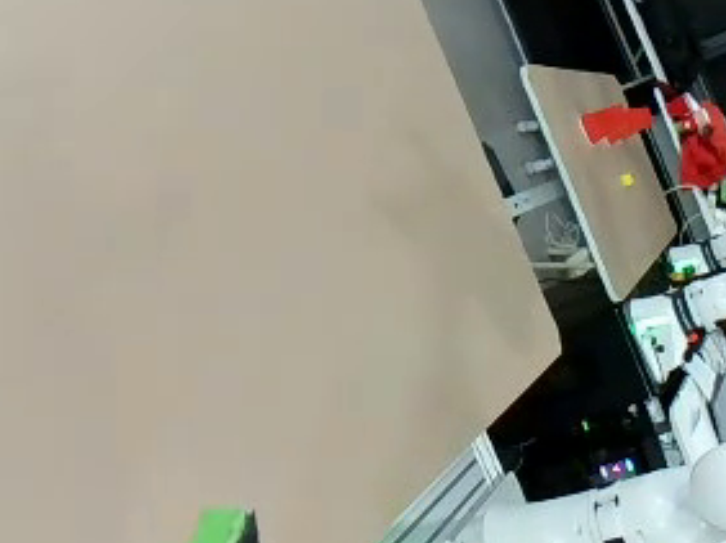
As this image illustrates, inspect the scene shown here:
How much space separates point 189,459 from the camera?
58.8cm

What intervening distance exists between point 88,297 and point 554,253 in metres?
1.848

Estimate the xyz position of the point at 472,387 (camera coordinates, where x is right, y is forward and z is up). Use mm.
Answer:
(113, 973, -122)

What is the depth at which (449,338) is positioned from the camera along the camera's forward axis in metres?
0.979

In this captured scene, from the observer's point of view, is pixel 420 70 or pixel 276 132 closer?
pixel 276 132

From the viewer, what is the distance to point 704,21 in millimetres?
3670

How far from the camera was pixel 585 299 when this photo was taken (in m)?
2.126

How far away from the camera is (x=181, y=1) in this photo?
76.5cm

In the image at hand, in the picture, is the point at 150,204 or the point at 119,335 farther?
the point at 150,204

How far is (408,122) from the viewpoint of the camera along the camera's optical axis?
3.585 ft

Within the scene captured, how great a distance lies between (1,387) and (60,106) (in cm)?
20.4

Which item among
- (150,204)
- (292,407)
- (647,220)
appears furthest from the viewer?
(647,220)

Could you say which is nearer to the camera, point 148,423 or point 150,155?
point 148,423

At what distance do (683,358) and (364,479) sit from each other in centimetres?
165.3

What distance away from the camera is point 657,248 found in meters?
2.547

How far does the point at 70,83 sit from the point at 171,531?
30.2 cm

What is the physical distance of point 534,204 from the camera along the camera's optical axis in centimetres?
218.7

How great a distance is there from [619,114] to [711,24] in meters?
1.878

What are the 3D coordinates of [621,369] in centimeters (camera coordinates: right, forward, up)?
(57.4, 202.7, -22.1)

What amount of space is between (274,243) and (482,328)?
0.375 meters

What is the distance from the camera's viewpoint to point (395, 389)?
84.4 cm

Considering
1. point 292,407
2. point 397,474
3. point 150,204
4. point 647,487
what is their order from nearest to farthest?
point 150,204
point 292,407
point 397,474
point 647,487

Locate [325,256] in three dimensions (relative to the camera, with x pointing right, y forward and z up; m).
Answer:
(-0.034, 0.825, 0.014)
